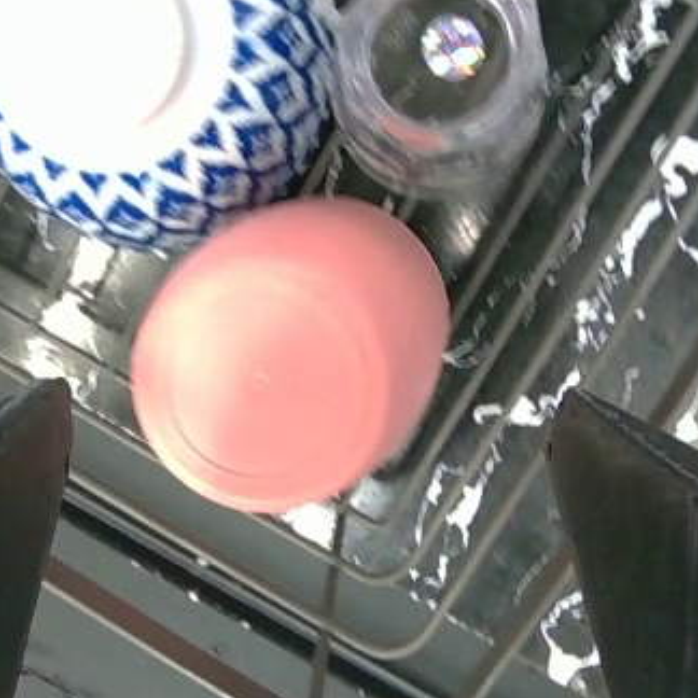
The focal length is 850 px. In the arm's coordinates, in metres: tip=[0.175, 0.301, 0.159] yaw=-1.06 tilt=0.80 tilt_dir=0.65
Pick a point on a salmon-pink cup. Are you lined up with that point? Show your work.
Salmon-pink cup: pixel (287, 354)
Where the gripper would land if lowered vertically: (312, 394)
Error right in the image ≈ -0.005 m
Error up in the image ≈ 0.007 m
Image right, in the arm's axes = (cos(yaw), sin(yaw)) = (cos(-1.06), sin(-1.06)) = (0.489, -0.872)
Image up, in the arm's axes = (-sin(yaw), cos(yaw)) = (0.872, 0.489)
Move = error right * image right + error up * image up = -0.005 * (0.489, -0.872) + 0.007 * (0.872, 0.489) = (0.004, 0.008) m
Target = tip + move = (0.175, 0.301) + (0.004, 0.008) = (0.179, 0.309) m
Length of the move = sqrt(0.004^2 + 0.008^2) = 0.009 m
Lined up (within 0.02 m)? 0.009 < 0.02, so yes
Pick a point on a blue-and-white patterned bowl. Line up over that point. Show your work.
Blue-and-white patterned bowl: pixel (143, 67)
Where the gripper would land if lowered vertically: (312, 394)
Error right in the image ≈ -0.050 m
Error up in the image ≈ 0.073 m
Image right, in the arm's axes = (cos(yaw), sin(yaw)) = (cos(-1.06), sin(-1.06)) = (0.489, -0.872)
Image up, in the arm's axes = (-sin(yaw), cos(yaw)) = (0.872, 0.489)
Move = error right * image right + error up * image up = -0.050 * (0.489, -0.872) + 0.073 * (0.872, 0.489) = (0.039, 0.079) m
Target = tip + move = (0.175, 0.301) + (0.039, 0.079) = (0.214, 0.380) m
Length of the move = sqrt(0.039^2 + 0.079^2) = 0.088 m
Lined up before the move (within 0.02 m)? 0.088 >= 0.02, so no
